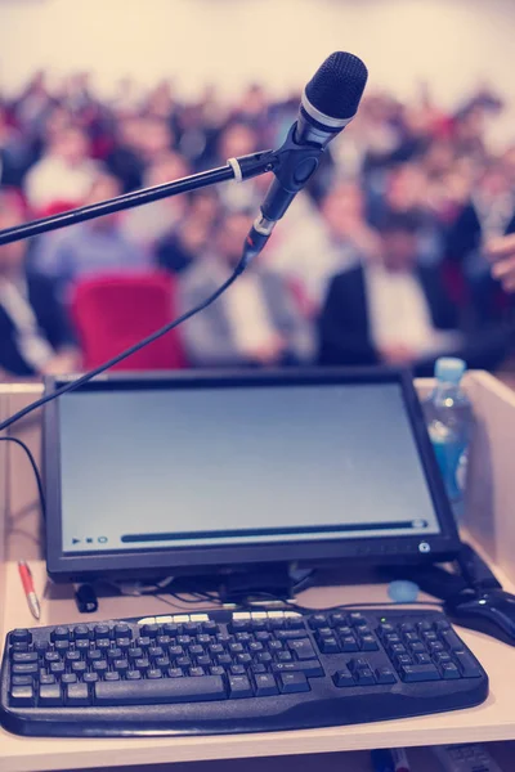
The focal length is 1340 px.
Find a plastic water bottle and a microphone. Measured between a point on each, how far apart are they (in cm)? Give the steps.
Plastic water bottle: pixel (451, 427), depth: about 160.9 cm
Microphone: pixel (309, 139), depth: about 116.7 cm
Gap across the image: about 32.4 cm
Depth gap = 160.9 - 116.7 = 44.2 cm
Straight-line distance = sqrt(gap across the image^2 + depth gap^2) = sqrt(32.4^2 + 44.2^2) = 54.8 cm
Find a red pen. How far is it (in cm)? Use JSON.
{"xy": [28, 588], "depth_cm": 141.7}
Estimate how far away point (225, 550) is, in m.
1.411
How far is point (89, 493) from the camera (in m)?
1.419
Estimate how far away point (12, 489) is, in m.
1.513
